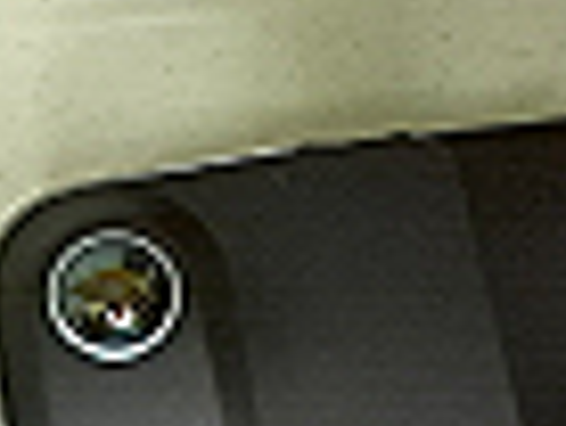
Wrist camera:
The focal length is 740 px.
(1) How far is point (x=217, y=339) from me, looking through this camera?
[a] 592 millimeters [b] 331 millimeters
Solution: [b]
(2) Need depth of point (x=258, y=339) from the camera.
[a] 83 millimeters [b] 166 millimeters [c] 41 millimeters [d] 334 millimeters
Solution: [d]
(3) How far into the scene is point (x=430, y=233), counting from the camera?
[a] 355 millimeters [b] 506 millimeters
Solution: [a]
(4) In this picture, how far from the camera is point (x=340, y=200)?
[a] 354 millimeters [b] 645 millimeters
Solution: [a]
(5) Point (x=53, y=176) vs point (x=496, y=53), which is nearer the lens?
[a] point (x=53, y=176) [b] point (x=496, y=53)
Solution: [a]
(6) Compute the norm of the vector from point (x=340, y=200) to point (x=233, y=299).
[a] 33 millimeters [b] 68 millimeters
Solution: [b]
